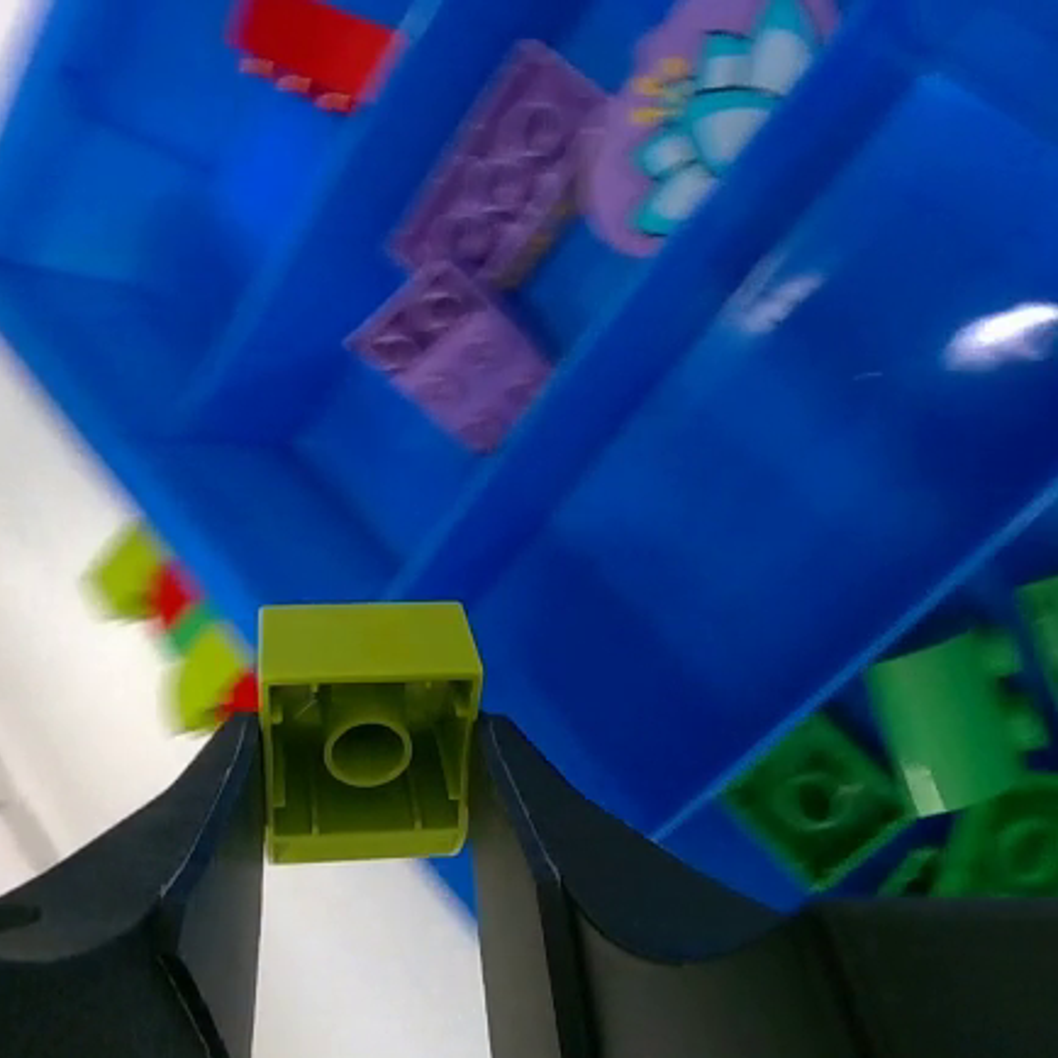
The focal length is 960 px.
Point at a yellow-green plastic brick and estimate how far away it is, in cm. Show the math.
Position in the image: (366, 688)
Endpoints: (367, 606), (377, 857)
Span in the image = √((377 − 367)² + (857 − 606)²) = 251 px
Physical span ≈ 3.8 cm
Depth = focal length × physical span / span in the image = 960 × 3.8 / 251 = 14.5 cm
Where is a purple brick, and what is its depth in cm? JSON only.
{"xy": [493, 196], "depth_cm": 25.2}
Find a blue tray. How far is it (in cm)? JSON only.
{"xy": [822, 425], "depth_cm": 23.2}
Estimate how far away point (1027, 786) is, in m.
0.191
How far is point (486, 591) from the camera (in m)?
0.285
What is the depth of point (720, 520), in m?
0.248
